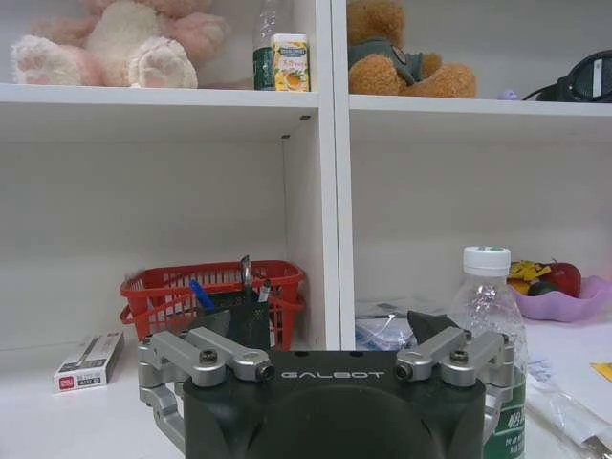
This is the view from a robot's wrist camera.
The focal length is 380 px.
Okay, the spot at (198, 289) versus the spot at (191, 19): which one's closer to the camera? The spot at (198, 289)
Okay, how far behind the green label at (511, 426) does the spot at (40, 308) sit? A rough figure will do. Roughly 341 mm
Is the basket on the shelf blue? No, the basket is red.
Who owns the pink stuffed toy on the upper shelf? The photograph does not show who owns the stuffed toy, so this cannot be determined.
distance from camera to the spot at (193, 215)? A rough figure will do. Roughly 641 mm
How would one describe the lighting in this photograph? Fairly even, somewhat dim indoor lighting.
